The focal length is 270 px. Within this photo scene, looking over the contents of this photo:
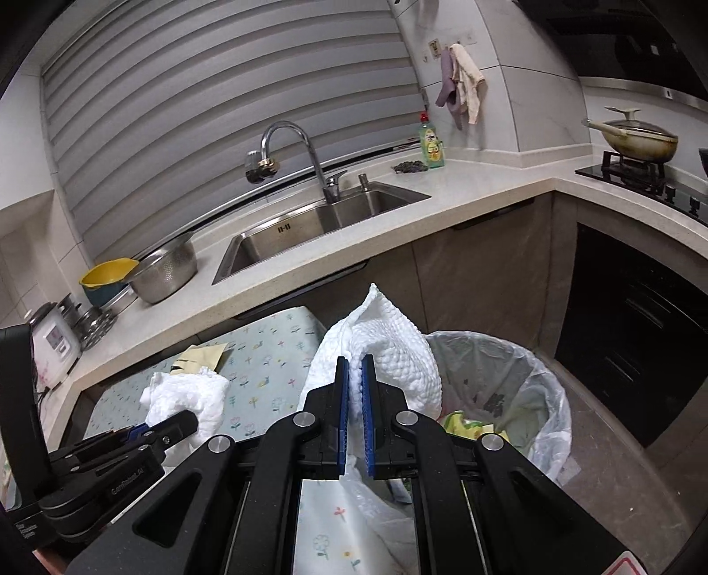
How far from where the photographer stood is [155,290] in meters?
0.619

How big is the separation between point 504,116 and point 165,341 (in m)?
1.125

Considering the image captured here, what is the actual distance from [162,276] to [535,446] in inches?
32.97

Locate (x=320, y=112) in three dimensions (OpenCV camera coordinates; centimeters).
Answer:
(-13.3, -68.9, 91.6)

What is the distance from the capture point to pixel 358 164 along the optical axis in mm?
1034

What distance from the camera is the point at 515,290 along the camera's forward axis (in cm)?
75.4

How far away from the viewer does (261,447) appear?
0.063 m

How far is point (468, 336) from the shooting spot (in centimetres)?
32.4

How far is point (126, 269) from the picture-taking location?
2.760 feet

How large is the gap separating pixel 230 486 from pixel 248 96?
1.141 m

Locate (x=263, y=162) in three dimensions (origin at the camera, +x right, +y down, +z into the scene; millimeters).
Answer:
(-241, -337, 658)

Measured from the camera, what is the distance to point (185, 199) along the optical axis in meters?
0.907

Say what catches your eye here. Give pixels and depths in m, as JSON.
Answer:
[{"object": "bin liner", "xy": [523, 376], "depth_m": 0.278}]

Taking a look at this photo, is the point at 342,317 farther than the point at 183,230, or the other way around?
the point at 183,230

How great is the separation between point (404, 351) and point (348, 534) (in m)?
0.185

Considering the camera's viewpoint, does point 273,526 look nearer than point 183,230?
Yes

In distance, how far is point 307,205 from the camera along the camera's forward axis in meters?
0.983

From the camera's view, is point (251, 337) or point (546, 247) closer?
point (251, 337)
